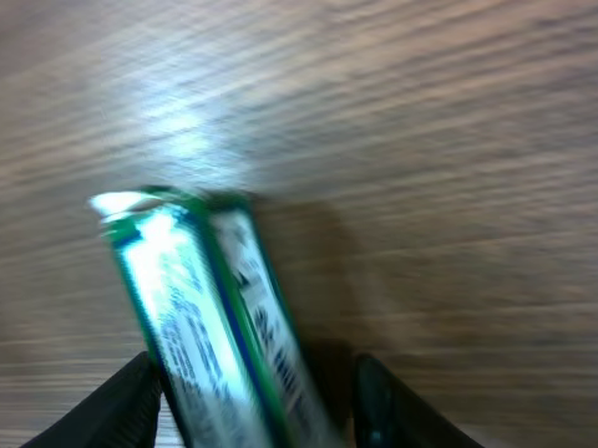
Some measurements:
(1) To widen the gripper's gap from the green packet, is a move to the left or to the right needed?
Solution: right
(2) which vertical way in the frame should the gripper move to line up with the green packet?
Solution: up
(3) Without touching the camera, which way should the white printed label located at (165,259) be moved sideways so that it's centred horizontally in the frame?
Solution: right
